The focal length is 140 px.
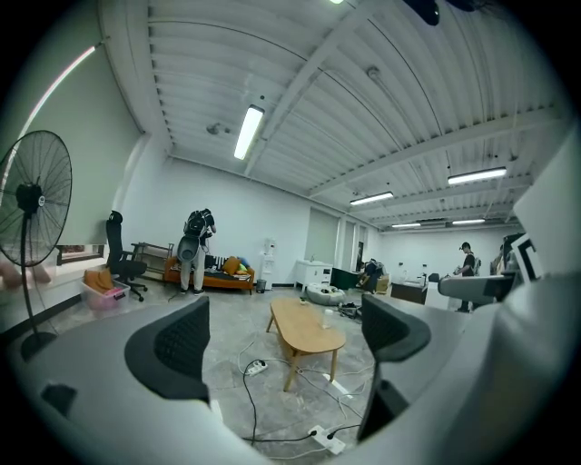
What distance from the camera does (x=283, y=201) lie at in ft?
12.58

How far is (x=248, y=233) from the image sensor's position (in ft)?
10.80

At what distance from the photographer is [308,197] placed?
13.147ft

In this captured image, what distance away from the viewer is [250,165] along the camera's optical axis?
270.7 cm

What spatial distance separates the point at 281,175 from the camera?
3.36 meters

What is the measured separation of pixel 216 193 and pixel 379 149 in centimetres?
344.6

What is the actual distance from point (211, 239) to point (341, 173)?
3.29 m

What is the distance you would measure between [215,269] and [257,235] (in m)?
1.29

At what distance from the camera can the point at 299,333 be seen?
2.908 ft

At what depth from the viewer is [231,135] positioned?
2.08 metres

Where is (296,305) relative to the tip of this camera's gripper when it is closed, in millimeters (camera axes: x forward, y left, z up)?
(1336, -70, -798)

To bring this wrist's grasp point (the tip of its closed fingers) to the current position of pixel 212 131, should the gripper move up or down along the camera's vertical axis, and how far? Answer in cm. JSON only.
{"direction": "up", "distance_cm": 147.4}

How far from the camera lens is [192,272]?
7.087ft

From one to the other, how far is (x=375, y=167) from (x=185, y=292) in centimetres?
407.9

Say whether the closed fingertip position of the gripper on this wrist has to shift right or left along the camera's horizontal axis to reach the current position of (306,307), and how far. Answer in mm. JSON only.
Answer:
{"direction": "right", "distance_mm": 183}

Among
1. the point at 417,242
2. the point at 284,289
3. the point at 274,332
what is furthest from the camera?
the point at 417,242

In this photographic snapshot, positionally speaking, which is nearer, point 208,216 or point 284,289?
point 208,216

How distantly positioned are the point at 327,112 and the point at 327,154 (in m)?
0.92

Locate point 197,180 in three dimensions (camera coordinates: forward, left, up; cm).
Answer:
(271.4, 212.9, 117.6)

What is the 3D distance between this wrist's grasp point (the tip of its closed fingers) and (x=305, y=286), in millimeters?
3695

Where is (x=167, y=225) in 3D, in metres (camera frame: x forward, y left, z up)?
(2.361, 2.616, 0.114)

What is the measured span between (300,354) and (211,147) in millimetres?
3547

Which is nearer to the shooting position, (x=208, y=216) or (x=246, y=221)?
(x=208, y=216)

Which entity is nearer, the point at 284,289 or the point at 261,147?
the point at 261,147

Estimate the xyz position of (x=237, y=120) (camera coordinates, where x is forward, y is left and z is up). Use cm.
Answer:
(173.4, 82.3, 175.0)

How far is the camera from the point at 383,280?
422.5 centimetres

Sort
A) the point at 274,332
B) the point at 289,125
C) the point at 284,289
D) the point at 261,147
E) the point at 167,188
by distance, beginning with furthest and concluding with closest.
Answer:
the point at 284,289 → the point at 167,188 → the point at 261,147 → the point at 289,125 → the point at 274,332
